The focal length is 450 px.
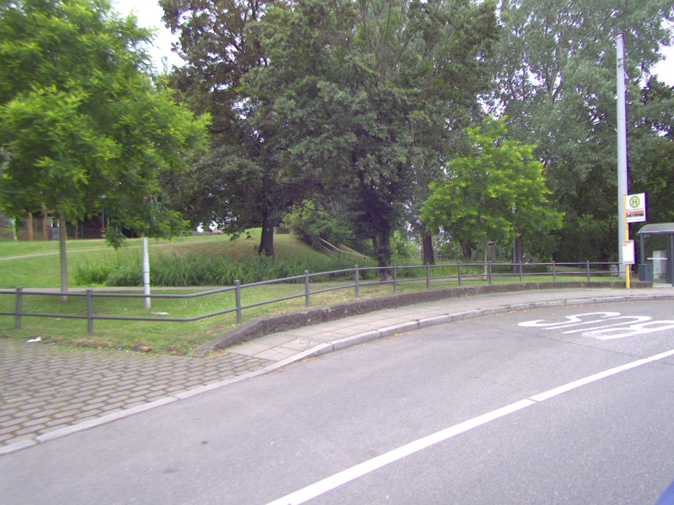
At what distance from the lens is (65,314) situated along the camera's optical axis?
29.1ft

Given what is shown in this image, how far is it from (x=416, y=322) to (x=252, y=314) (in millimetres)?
3078

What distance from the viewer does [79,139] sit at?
8757mm

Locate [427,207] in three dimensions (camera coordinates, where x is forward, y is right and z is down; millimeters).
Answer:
(20987, 4242, -2041)

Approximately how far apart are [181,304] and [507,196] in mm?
13918

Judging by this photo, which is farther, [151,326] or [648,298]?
[648,298]

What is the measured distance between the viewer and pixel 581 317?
392 inches

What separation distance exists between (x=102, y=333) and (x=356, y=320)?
14.1 ft

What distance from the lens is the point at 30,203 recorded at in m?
11.4

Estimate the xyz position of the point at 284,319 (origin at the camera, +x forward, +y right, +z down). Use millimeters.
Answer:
(7571, -881, 1089)

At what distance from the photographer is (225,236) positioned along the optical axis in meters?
33.1

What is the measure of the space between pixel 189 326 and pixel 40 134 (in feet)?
15.0

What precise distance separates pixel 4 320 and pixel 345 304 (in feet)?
20.9

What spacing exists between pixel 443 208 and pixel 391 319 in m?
11.9

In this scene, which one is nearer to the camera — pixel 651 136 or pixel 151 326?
pixel 151 326

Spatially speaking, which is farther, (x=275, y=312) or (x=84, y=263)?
(x=84, y=263)

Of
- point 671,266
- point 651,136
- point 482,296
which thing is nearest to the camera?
point 482,296

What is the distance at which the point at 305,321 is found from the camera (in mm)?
7987

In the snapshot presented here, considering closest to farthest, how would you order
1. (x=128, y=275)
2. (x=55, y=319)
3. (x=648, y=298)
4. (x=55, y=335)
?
(x=55, y=335), (x=55, y=319), (x=648, y=298), (x=128, y=275)

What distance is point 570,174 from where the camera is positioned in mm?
27435

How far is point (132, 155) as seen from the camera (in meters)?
12.3

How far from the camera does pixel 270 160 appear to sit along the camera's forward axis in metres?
20.8

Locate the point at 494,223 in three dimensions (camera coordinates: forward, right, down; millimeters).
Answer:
(18151, 6379, -1144)
